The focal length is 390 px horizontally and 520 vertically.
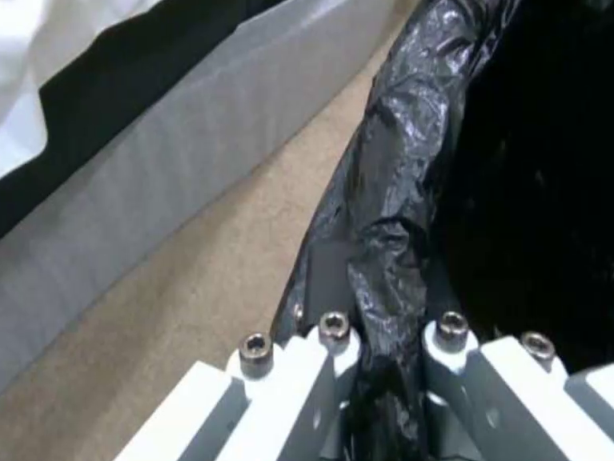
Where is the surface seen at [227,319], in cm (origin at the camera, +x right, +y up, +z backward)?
(-10.4, -8.9, -52.7)

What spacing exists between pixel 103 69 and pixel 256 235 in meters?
0.29

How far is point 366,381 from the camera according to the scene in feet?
0.31

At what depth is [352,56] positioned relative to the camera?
0.76 meters

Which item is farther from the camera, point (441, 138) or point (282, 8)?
point (282, 8)

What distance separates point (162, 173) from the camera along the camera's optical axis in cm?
50.7

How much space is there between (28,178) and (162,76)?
0.509 feet

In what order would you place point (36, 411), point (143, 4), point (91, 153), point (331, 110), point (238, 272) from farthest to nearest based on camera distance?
1. point (331, 110)
2. point (238, 272)
3. point (36, 411)
4. point (91, 153)
5. point (143, 4)

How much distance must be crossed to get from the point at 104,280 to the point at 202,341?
0.14 m

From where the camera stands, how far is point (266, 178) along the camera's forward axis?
2.164 ft

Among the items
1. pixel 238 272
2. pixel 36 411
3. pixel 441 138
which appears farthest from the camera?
pixel 238 272

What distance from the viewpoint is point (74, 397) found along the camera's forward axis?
1.519 ft

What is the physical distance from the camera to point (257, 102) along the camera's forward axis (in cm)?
58.7

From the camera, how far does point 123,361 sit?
1.603 ft

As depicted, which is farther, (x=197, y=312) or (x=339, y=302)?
(x=197, y=312)

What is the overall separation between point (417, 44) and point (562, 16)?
0.267 ft

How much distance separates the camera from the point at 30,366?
1.558ft

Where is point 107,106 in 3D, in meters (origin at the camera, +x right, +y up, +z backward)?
(-0.189, 0.089, -0.383)

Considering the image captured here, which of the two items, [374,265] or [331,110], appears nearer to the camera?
[374,265]

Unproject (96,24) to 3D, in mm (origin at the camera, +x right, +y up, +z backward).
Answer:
(-162, 120, -312)

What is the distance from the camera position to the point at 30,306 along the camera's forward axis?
434 mm

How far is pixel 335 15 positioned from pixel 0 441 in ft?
2.00

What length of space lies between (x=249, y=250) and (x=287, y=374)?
509 mm
